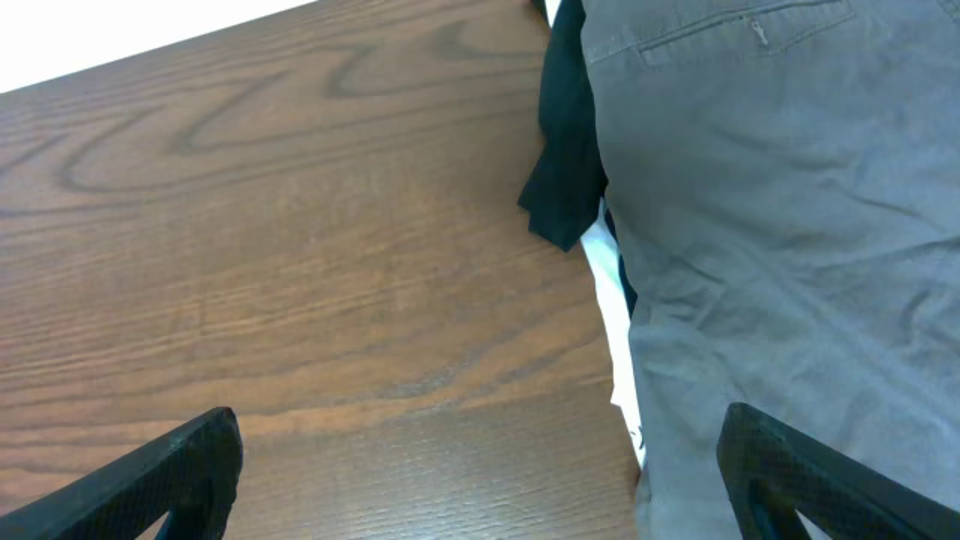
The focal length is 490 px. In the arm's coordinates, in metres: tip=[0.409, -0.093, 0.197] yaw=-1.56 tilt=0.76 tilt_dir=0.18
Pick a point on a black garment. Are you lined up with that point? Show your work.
Black garment: at (564, 186)
Going straight down, the gripper lands at: (532, 433)
Gap right in the picture ≈ 0.026 m
Gap up in the picture ≈ 0.149 m
Picture right, in the arm's axes = (cos(yaw), sin(yaw)) = (cos(-1.56), sin(-1.56)) = (0.011, -1.000)
Picture up, in the arm's axes = (-sin(yaw), cos(yaw)) = (1.000, 0.011)
Move = gap right × picture right + gap up × picture up = 0.026 × (0.011, -1.000) + 0.149 × (1.000, 0.011) = (0.149, -0.024) m
New position = tip + move = (0.409, -0.093) + (0.149, -0.024) = (0.558, -0.117) m
Distance to move = √(0.149² + (-0.024)²) = 0.151 m
Lined up (within 0.02 m)? 0.151 ≥ 0.02, so no
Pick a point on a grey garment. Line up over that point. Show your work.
Grey garment: at (777, 104)
Going straight down, the gripper lands at: (532, 433)
Gap right in the picture ≈ 0.143 m
Gap up in the picture ≈ 0.172 m
Picture right, in the arm's axes = (cos(yaw), sin(yaw)) = (cos(-1.56), sin(-1.56)) = (0.011, -1.000)
Picture up, in the arm's axes = (-sin(yaw), cos(yaw)) = (1.000, 0.011)
Move = gap right × picture right + gap up × picture up = 0.143 × (0.011, -1.000) + 0.172 × (1.000, 0.011) = (0.174, -0.141) m
New position = tip + move = (0.409, -0.093) + (0.174, -0.141) = (0.583, -0.234) m
Distance to move = √(0.174² + (-0.141)²) = 0.224 m
Lined up before the move (within 0.02 m)? 0.224 ≥ 0.02, so no
